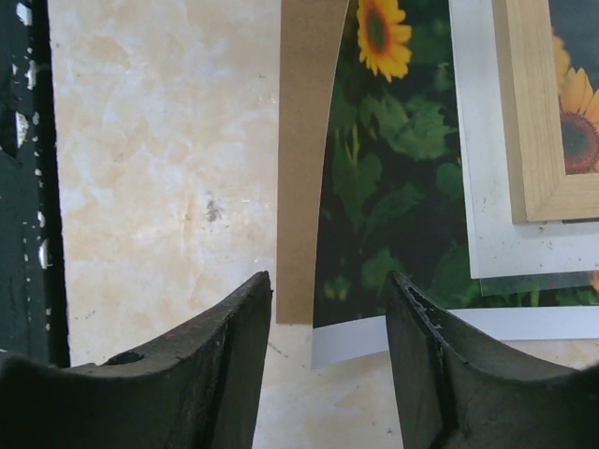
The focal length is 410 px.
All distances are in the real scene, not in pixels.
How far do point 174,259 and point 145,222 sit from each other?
0.024 metres

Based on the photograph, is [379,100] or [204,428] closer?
[204,428]

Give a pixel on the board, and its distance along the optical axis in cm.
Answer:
(301,159), 20.9 cm

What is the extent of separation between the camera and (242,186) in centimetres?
21.1

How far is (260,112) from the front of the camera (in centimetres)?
21.3

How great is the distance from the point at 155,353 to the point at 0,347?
0.600ft

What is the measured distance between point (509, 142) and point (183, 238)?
17.3 centimetres

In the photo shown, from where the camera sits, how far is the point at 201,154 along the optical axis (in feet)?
0.702

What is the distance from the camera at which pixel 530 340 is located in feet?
0.642

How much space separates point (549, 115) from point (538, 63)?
0.027 m

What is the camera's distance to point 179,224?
21.3cm

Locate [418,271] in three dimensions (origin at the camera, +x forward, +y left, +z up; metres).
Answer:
(0.199, -0.060, -0.024)

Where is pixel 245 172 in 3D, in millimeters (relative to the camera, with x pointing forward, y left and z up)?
(212, 27, 27)

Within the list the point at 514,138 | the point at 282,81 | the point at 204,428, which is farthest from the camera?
the point at 282,81

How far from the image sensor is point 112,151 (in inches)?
8.58

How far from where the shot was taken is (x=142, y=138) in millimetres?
217

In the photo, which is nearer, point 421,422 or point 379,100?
point 421,422

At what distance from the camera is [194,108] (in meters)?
0.216
